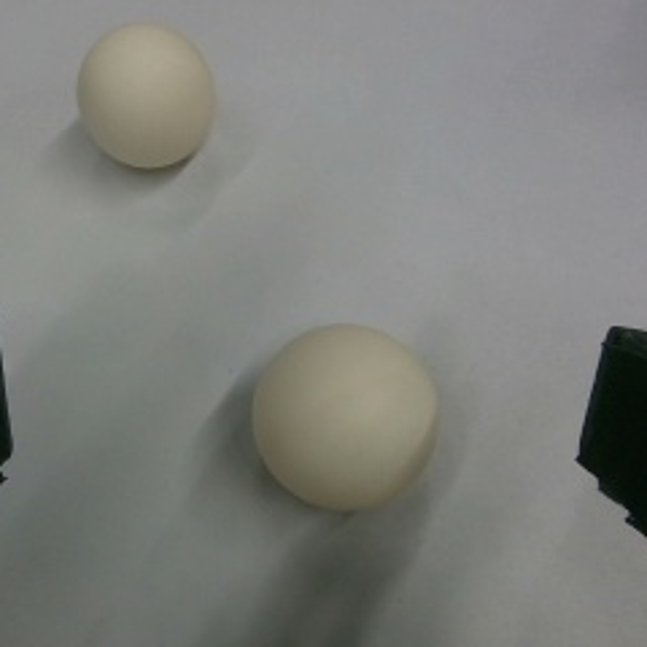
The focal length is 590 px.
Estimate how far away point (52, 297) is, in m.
0.17
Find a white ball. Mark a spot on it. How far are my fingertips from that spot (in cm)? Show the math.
Where the fingertips would meet: at (289, 362), depth: about 11.4 cm
White ball: at (346, 408), depth: about 11.3 cm
Forward = object depth - fingertip depth = 11.3 - 11.4 = -0.1 cm
Right of the fingertips: about 1.1 cm
Down from the fingertips: about 0.9 cm
Distance = sqrt(forward^2 + right^2 + down^2) = sqrt((-0.1)^2 + 1.1^2 + 0.9^2) = 1.4 cm
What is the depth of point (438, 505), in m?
0.14
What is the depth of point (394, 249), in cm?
17.3
